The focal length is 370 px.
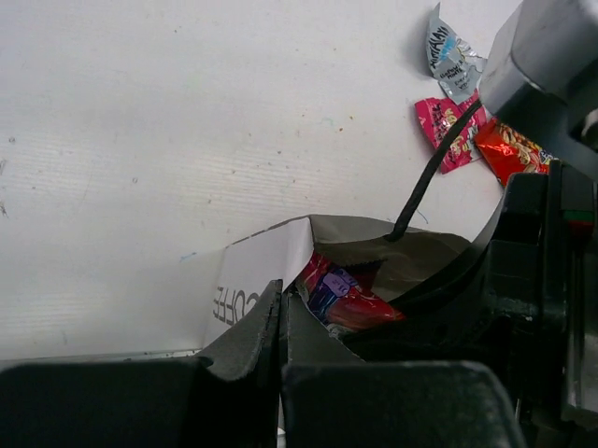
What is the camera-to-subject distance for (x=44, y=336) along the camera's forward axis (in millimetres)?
282

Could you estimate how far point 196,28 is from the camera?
0.339 metres

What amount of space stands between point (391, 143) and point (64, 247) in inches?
13.16

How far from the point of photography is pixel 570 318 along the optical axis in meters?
0.085

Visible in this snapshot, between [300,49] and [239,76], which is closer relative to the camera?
[239,76]

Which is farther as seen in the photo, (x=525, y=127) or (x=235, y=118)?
(x=235, y=118)

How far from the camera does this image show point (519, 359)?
0.093m

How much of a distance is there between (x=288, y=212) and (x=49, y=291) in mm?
212

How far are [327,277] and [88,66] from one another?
11.34 inches

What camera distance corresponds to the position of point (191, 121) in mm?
333

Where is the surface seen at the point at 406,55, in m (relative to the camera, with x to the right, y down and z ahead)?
(0.119, -0.201, 0.424)

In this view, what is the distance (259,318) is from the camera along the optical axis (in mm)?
102

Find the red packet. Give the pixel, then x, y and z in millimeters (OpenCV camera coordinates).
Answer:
[512,149], at (248, -92, 432)

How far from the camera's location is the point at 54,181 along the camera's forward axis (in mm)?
291

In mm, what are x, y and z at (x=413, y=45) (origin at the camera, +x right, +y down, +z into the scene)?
(128, -216, 428)

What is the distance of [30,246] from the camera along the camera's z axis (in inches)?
11.13

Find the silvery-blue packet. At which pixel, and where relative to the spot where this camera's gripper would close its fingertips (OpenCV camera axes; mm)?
(448, 61), offset (177, -219, 275)

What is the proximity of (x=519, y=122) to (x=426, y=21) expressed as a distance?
1.490 ft

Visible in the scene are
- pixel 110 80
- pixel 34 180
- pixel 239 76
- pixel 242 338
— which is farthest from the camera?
pixel 239 76

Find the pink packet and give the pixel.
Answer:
(444,130)
